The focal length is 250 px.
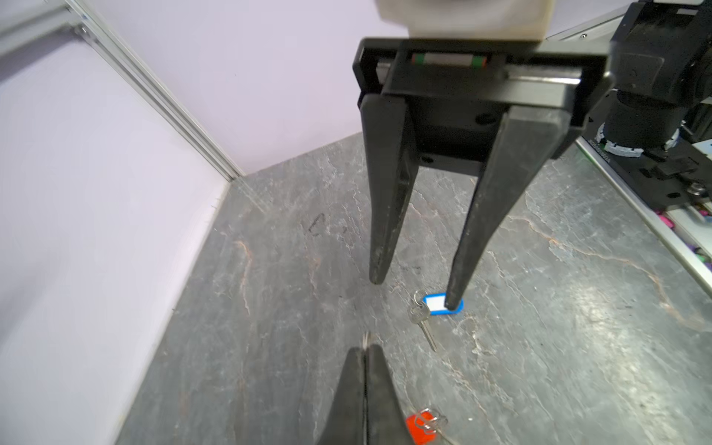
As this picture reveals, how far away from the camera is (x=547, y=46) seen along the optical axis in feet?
0.313

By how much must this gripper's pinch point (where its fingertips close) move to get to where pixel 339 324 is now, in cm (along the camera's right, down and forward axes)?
(-2.6, 7.8, 23.4)

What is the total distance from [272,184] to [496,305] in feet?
1.672

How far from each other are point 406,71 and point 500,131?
47 millimetres

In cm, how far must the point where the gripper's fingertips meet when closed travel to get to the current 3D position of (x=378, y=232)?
5.2

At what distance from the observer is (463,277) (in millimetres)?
105

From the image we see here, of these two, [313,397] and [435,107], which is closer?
[435,107]

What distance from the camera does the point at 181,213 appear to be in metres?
0.574

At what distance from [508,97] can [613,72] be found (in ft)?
0.117

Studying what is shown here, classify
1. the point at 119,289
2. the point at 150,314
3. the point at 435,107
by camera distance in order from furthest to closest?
the point at 150,314 → the point at 119,289 → the point at 435,107

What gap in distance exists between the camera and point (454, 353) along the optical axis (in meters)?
0.261

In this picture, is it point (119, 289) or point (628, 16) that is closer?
point (628, 16)

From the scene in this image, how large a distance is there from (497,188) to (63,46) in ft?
2.359

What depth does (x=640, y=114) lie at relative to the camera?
27.2 cm

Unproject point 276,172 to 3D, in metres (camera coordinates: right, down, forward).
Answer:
(-0.206, -0.109, 0.618)

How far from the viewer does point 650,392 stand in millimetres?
197

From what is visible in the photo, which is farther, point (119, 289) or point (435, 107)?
point (119, 289)

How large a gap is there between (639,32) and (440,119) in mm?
293

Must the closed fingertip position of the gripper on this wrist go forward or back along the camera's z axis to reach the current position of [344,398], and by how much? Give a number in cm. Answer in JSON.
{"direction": "back", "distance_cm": 2.6}

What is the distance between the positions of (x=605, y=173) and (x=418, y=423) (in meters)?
0.350

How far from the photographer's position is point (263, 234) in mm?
497

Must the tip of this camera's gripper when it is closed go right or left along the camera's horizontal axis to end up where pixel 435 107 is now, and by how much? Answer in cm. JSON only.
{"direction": "right", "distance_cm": 3.3}

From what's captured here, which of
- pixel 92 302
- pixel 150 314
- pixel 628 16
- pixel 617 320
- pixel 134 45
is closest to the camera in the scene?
pixel 617 320

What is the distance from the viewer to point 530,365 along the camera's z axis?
0.234 meters

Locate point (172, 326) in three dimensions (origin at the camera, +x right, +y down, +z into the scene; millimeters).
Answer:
(-334, 178, 446)

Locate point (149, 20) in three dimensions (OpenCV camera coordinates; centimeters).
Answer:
(-40.3, -35.5, 47.7)

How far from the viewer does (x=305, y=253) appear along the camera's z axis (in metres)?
0.424
